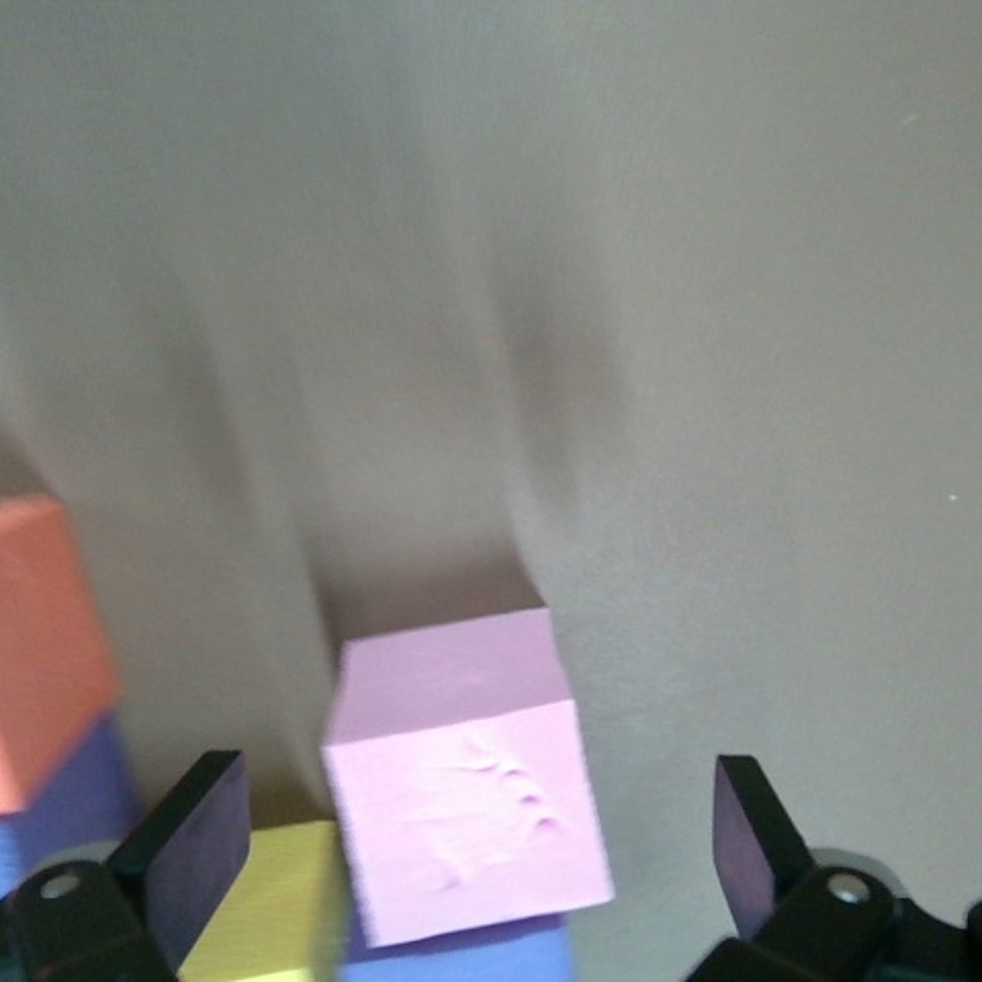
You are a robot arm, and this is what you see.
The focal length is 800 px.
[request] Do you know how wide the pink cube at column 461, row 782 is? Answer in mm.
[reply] 54 mm.
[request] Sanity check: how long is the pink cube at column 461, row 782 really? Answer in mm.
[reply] 81 mm.
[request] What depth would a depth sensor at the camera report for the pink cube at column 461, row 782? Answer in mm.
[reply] 172 mm.
